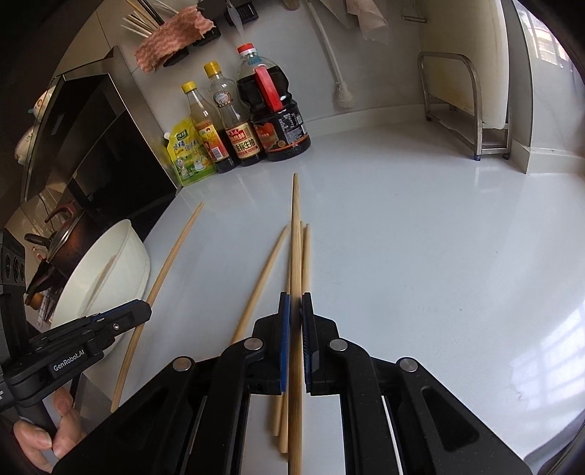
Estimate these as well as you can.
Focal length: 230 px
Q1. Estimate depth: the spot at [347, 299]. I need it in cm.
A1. 18.7 cm

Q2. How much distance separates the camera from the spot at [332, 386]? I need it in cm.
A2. 6.5 cm

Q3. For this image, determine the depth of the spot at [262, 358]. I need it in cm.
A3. 7.5 cm

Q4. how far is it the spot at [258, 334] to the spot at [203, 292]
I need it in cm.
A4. 19.0 cm

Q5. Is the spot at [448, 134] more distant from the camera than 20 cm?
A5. yes

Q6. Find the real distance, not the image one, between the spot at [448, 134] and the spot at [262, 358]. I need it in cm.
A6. 47.8 cm

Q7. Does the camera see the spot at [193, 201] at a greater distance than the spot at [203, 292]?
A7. yes

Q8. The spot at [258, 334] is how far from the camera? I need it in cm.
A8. 8.9 cm

